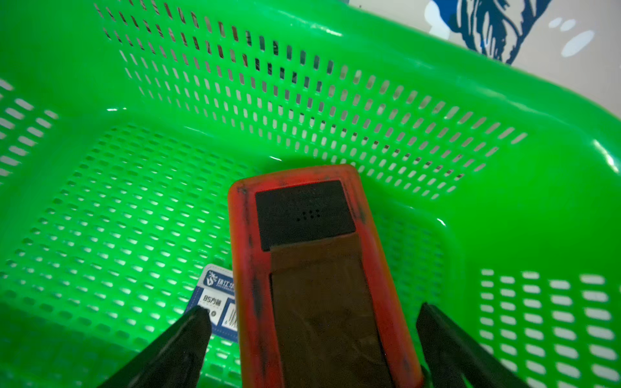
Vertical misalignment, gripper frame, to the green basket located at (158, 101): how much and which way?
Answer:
The up/down move of the end effector in its own frame that lines it up with the green basket located at (158, 101) is 7.2 cm up.
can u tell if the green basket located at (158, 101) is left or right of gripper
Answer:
To bring the tool in line with the green basket located at (158, 101), nudge it left.
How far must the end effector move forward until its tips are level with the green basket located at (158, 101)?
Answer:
To be level with the green basket located at (158, 101), the gripper must still advance 11.1 cm.
